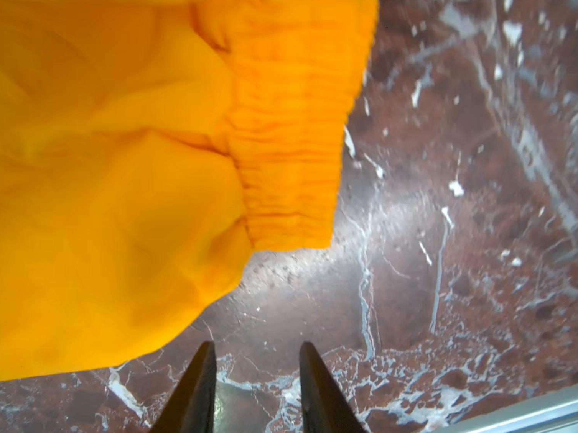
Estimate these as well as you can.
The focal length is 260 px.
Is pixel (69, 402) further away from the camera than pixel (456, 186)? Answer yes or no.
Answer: yes
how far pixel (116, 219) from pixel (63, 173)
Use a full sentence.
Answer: Measured point to point, pixel (116, 219) and pixel (63, 173) are 3.2 centimetres apart.
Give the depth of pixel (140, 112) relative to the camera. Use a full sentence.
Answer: The range from the camera to pixel (140, 112) is 10.2 centimetres.
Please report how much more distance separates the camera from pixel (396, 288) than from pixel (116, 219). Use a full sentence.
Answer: From the camera, pixel (396, 288) is more distant than pixel (116, 219) by 4.6 centimetres.
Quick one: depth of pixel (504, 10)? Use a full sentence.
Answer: From the viewpoint of this photo, pixel (504, 10) is 12.4 centimetres away.
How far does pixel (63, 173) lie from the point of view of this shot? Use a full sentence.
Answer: Looking through the camera, pixel (63, 173) is about 10.9 centimetres away.
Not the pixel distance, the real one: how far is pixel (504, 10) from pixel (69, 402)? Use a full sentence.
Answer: A string stretched from pixel (504, 10) to pixel (69, 402) would measure 33.0 centimetres.
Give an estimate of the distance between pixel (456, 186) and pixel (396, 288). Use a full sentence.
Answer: In the real scene, pixel (456, 186) and pixel (396, 288) are separated by 6.1 centimetres, point to point.
